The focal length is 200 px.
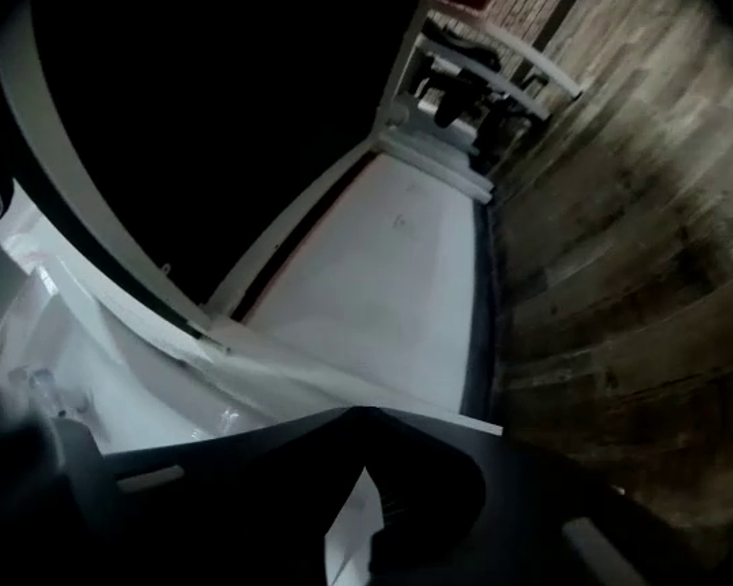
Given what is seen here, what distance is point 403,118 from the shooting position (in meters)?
0.779

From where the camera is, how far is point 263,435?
0.067m

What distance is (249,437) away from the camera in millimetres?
65

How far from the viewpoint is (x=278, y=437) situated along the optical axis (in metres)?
0.066

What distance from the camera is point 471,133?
96.0 centimetres

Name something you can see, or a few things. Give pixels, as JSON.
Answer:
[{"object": "open white cabinet door", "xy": [393, 271]}]
